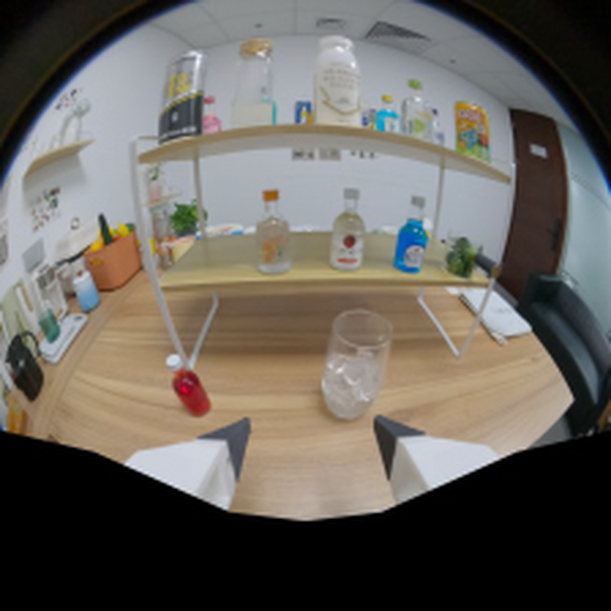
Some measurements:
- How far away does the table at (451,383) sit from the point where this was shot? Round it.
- 0.32 m
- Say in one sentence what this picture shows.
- A two-jawed gripper faces a wooden table holding a glass of ice and a small bottle of red liquid, with a rack of bottles and cans behind them.
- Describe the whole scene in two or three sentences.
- A fisheye view shows a wooden table with a glass of ice and a small red bottle in front of two gripper jaws. Behind them stands a two-tier rack with assorted bottles, cans and a small green plant. The room has white walls, a panelled ceiling, a dark brown door and a black chair on the right.
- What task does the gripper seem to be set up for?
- Mixing a drink
